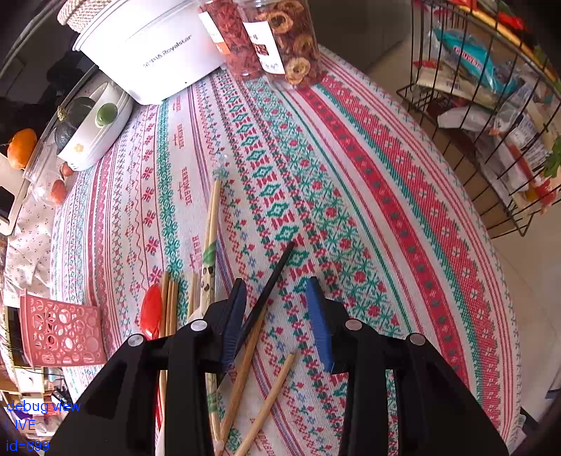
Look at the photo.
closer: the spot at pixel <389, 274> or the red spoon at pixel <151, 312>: The spot at pixel <389, 274>.
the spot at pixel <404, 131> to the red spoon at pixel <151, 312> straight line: 24.4 cm.
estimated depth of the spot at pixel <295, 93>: 17.7 cm.
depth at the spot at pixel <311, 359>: 11.1 cm.
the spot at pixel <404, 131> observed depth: 13.5 cm.
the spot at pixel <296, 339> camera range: 11.8 cm.
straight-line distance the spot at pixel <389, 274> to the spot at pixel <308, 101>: 15.9 cm.
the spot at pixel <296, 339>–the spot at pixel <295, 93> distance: 20.7 cm.
